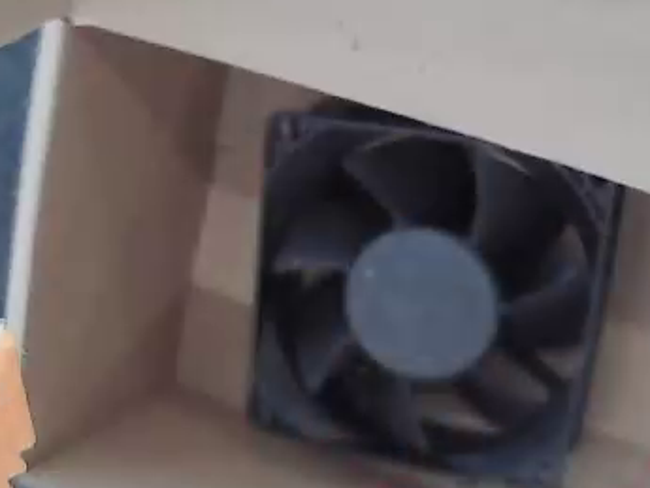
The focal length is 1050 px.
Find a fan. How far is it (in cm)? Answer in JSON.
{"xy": [438, 260], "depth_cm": 26.4}
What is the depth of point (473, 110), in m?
0.189
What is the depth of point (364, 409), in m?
0.291
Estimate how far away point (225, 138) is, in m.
0.307
